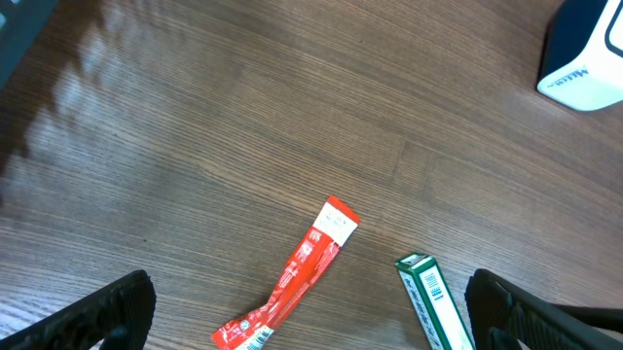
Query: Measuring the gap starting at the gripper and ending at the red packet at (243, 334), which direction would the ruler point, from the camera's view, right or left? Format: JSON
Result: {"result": "left"}
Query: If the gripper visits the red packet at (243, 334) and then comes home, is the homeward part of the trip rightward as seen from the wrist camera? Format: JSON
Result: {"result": "yes"}
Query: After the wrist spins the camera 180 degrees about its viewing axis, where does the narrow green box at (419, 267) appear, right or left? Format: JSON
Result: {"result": "left"}
